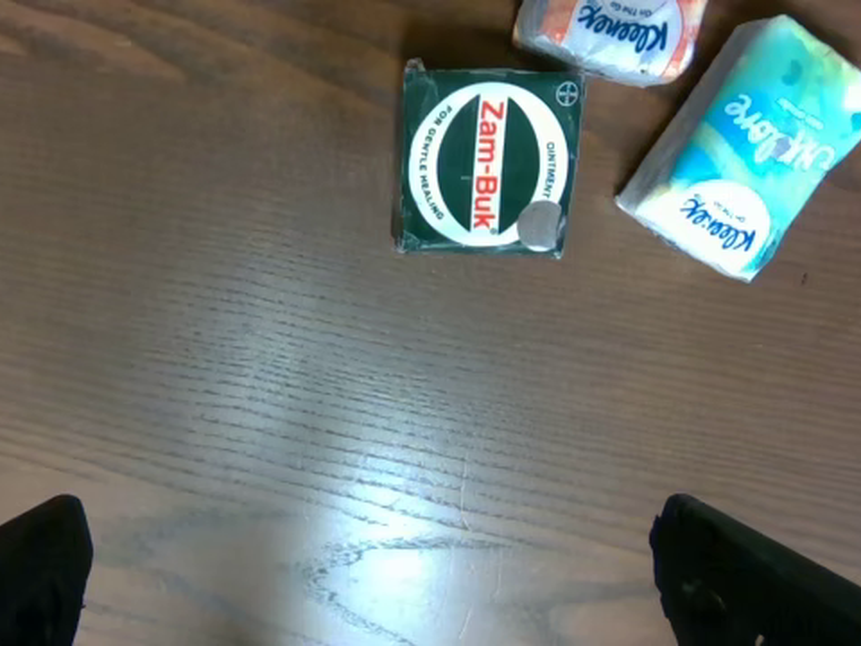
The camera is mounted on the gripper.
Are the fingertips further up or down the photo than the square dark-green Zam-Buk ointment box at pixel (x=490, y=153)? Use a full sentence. In the photo, the fingertips appear further down.
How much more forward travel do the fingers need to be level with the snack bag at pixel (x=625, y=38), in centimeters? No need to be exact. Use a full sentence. The gripper's remaining advance to be level with the snack bag at pixel (x=625, y=38) is 14 centimeters.
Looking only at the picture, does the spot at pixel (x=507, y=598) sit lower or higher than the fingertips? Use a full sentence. The spot at pixel (x=507, y=598) is lower in the picture.
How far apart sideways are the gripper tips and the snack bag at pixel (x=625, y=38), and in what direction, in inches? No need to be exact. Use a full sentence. Laterally, the snack bag at pixel (x=625, y=38) lies away from the gripper tips by 3 inches right.
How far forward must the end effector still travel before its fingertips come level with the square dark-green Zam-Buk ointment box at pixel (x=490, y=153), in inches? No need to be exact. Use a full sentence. The forward distance from the fingertips along the approach axis to the square dark-green Zam-Buk ointment box at pixel (x=490, y=153) is 5 inches.
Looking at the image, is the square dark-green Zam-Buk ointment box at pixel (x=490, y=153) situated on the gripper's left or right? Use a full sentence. For alignment with the square dark-green Zam-Buk ointment box at pixel (x=490, y=153), the direction of travel is right.
